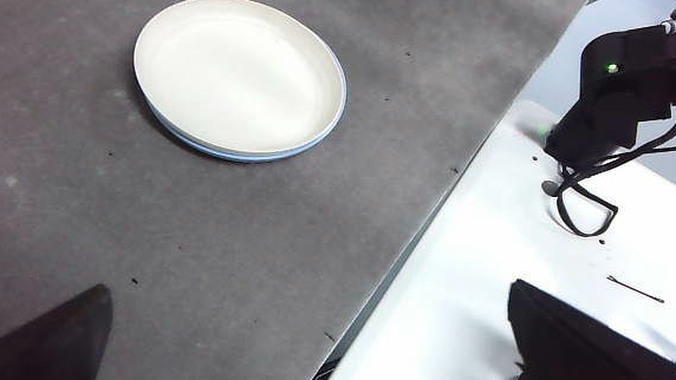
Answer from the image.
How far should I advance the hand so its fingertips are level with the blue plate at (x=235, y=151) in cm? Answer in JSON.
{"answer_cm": 35}
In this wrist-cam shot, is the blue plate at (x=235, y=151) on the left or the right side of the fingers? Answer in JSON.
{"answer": "left"}
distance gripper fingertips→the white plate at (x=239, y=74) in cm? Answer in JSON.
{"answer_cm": 45}
